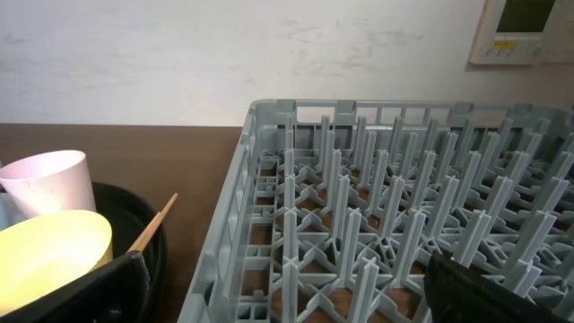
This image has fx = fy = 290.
[INFO] TCP lateral offset to the round black tray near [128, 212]: Left by 20.1 centimeters.
